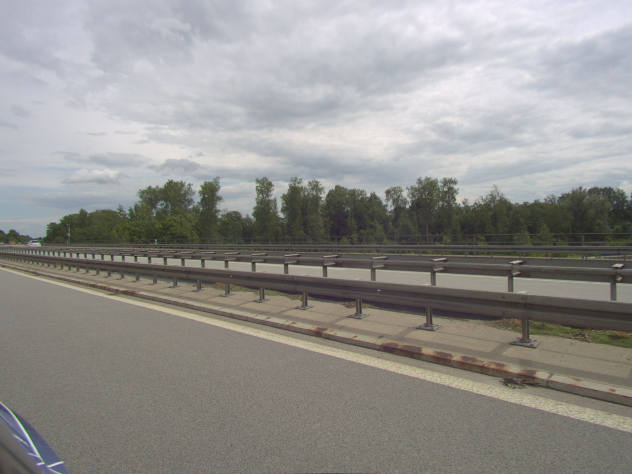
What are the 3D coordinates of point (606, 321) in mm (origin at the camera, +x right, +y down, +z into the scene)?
(2972, 840, 3885)

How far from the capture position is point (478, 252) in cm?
1914

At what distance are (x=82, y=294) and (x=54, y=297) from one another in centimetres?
80

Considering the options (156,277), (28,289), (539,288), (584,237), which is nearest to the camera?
(539,288)

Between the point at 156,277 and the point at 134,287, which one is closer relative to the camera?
the point at 156,277

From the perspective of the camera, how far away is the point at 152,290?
37.6 ft

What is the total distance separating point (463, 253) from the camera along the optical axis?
19.7 metres

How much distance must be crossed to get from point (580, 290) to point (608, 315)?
5.24 metres

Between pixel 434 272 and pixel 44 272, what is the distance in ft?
65.4

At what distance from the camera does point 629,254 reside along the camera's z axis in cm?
1491

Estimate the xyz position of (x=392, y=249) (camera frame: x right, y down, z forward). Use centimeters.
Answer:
(448, 71, 2269)

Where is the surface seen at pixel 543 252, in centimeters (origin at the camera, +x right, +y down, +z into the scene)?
(1017, 68, 1709)

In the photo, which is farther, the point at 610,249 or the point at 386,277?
the point at 610,249

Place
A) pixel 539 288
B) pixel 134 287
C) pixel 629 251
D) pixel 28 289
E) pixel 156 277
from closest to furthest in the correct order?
1. pixel 539 288
2. pixel 156 277
3. pixel 134 287
4. pixel 28 289
5. pixel 629 251

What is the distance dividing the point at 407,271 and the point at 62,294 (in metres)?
10.5

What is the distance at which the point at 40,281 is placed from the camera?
1705cm

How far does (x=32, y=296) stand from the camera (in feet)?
38.7

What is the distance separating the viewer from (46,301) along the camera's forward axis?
35.0 feet

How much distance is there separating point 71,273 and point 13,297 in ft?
22.0

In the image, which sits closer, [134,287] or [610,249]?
[134,287]

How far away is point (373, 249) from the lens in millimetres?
23665

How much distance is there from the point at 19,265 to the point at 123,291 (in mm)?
19534

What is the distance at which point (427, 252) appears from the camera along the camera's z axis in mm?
21096
